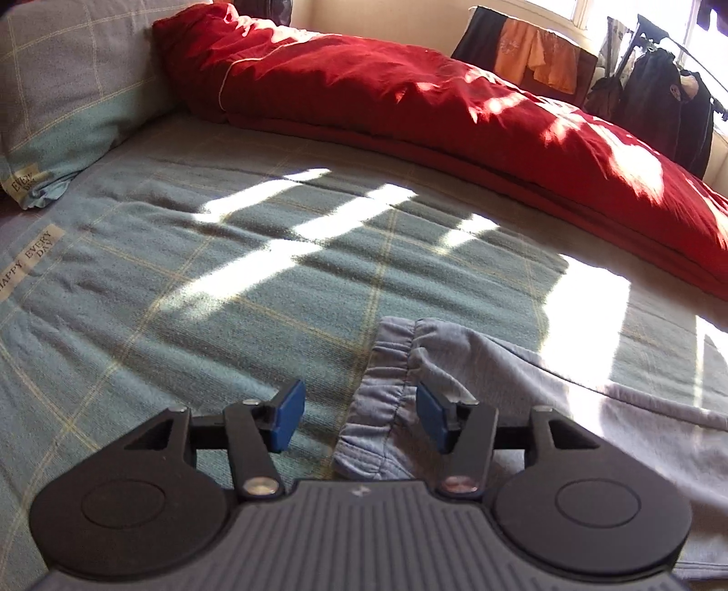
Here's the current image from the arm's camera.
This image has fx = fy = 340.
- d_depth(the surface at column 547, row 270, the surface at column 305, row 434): 0.161 m
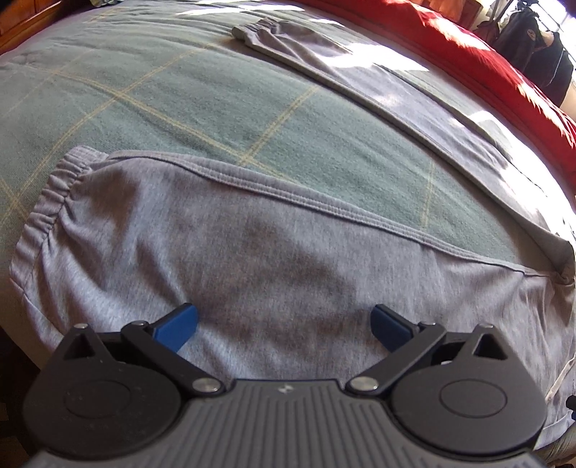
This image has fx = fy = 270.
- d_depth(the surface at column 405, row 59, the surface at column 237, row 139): 0.250 m
